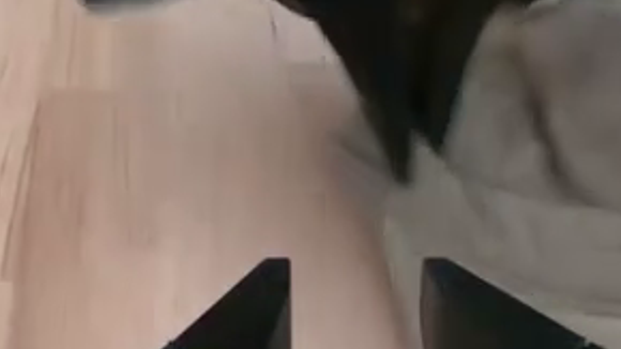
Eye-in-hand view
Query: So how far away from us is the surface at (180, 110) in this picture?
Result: 26.1 cm.
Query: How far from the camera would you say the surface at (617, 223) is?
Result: 22.1 cm.
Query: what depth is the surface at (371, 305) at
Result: 24.1 cm.
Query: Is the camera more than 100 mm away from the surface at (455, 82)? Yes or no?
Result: Yes.
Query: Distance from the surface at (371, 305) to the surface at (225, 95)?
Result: 9.7 cm.
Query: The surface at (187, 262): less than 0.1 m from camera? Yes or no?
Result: No.
